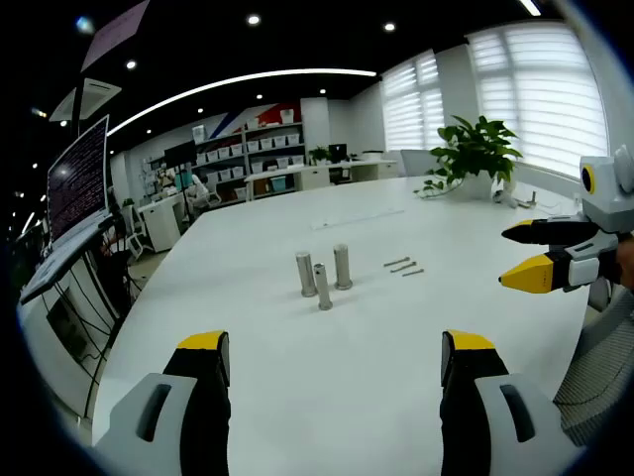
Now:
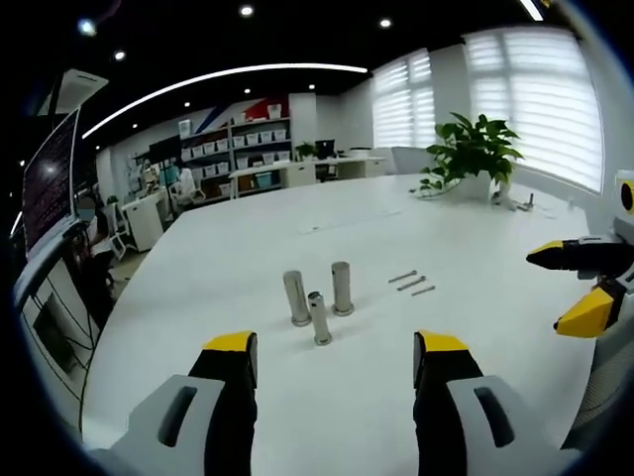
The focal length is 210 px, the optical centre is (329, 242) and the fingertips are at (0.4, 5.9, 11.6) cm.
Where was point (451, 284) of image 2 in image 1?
[442, 269]
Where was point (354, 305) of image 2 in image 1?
[352, 282]
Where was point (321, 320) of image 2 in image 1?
[323, 287]
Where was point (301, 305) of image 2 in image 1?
[310, 281]
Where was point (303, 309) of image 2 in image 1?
[311, 284]
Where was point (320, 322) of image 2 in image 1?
[323, 289]
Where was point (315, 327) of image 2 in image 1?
[320, 297]
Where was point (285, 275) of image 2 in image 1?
[298, 256]
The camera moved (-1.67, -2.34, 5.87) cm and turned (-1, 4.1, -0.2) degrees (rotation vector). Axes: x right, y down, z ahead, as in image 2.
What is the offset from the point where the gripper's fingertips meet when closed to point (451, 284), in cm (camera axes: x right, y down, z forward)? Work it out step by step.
Match in image 1: (442, 269)
Lens distortion: too large to triangulate
Depth by eye ≈ 26.8 cm
Right of the camera ≈ 17.8 cm
Down from the camera ≈ 6.1 cm
From the fingertips = (right, down, depth) − fingertips = (17.8, 6.1, 26.8) − (0.4, 5.9, 11.6) = (17.4, 0.2, 15.2) cm
If I closed now, would that point be between the fingertips? no
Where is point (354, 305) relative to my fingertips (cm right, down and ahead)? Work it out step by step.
Match in image 1: (352, 282)
Lens distortion: small
With the camera's turn undone = (352, 282) rotated by (1, -4.1, 0.2) degrees = (337, 278)
Shift in y = 278 − 305 = -27 px
Pixels from centre = 278 − 242 = 36 px
Depth = (focal length × move down − pixels from centre × move ahead) ÷ shift = (210 × (-2.34) − 36 × 5.87) ÷ (-27) = (-491.4 − 211.32) ÷ (-27) = -702.72 ÷ (-27) = 26.0 cm
Right of the camera ≈ 3.1 cm
Down from the camera ≈ 8.1 cm
From the fingertips = (right, down, depth) − fingertips = (3.1, 8.1, 26.0) − (0.4, 5.9, 11.6) = (2.7, 2.2, 14.4) cm
If I closed now, would that point be between the fingertips? no
